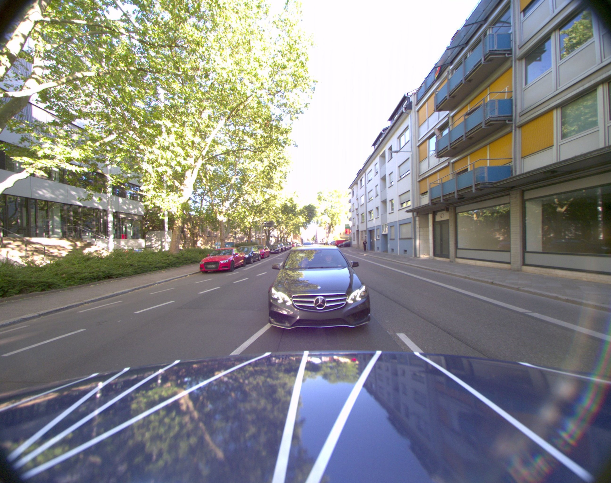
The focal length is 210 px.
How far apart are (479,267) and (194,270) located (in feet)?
54.0

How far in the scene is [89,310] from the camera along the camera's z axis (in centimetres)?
626

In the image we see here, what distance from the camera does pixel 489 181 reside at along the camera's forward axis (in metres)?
9.00

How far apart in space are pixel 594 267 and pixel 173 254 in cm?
1980

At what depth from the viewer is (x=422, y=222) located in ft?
55.1

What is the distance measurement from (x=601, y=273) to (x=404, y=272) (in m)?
6.27

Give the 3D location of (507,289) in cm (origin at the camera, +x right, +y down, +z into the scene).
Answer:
(653, 149, 698)

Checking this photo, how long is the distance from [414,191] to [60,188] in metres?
30.1

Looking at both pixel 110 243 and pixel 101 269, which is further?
pixel 110 243

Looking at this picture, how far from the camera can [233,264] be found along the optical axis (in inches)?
501

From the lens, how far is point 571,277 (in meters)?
7.19

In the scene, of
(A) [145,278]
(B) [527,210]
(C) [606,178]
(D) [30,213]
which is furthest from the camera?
(D) [30,213]

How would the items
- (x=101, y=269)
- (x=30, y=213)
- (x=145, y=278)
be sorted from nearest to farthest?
1. (x=101, y=269)
2. (x=145, y=278)
3. (x=30, y=213)

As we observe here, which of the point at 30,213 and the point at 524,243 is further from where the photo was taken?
the point at 30,213

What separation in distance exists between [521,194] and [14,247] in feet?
83.4

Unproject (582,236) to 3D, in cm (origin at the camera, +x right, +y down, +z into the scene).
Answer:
(1631, -44, 1268)

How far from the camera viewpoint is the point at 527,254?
8640 mm

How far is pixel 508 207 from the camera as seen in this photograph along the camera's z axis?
32.2ft

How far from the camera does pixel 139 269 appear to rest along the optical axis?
11009 mm

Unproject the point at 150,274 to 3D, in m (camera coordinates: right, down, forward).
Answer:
(-8.44, 1.68, 11.63)

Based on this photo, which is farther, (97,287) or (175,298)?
(97,287)

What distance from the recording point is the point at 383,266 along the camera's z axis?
14048mm

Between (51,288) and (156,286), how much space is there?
118 inches
